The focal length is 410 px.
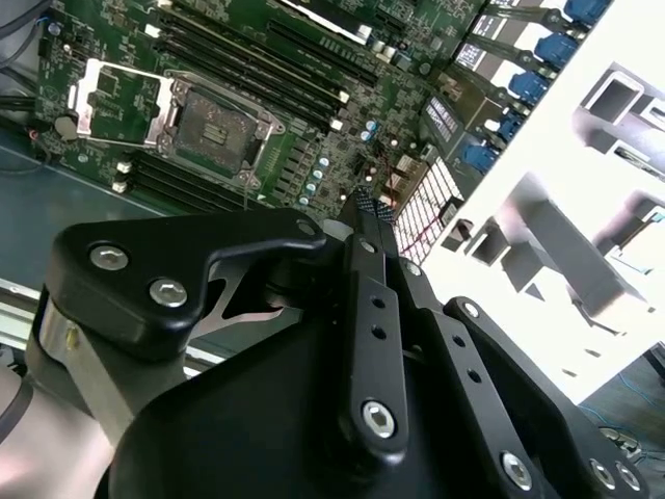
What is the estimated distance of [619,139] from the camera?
0.326m

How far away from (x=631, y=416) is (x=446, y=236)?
7.027 feet

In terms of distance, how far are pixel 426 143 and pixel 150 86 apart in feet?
0.736

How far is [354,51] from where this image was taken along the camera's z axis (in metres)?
0.307

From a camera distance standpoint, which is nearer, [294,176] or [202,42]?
[202,42]

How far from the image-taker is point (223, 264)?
0.091 meters

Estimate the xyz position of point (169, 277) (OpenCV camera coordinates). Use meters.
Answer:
(-0.030, 0.005, 0.076)

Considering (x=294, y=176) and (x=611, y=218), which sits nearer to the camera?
(x=294, y=176)

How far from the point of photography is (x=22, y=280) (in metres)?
0.250

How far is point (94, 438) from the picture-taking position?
15.38 inches

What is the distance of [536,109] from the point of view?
18.2cm

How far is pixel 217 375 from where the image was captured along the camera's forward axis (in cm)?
6.7

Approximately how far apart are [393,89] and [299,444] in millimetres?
306

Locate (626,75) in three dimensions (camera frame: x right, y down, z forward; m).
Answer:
(0.210, -0.122, 0.289)

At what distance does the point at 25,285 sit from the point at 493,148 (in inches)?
11.18

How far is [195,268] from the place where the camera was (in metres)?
0.081

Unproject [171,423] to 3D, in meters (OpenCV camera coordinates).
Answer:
(-0.022, 0.024, 0.056)

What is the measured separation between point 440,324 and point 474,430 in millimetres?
30

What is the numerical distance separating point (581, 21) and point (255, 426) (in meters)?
0.223

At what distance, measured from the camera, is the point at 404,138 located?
341mm

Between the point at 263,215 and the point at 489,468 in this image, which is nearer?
the point at 489,468

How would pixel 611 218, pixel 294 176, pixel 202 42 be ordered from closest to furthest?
pixel 202 42
pixel 294 176
pixel 611 218

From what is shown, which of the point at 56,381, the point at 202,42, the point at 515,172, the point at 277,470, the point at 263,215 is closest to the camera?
the point at 277,470
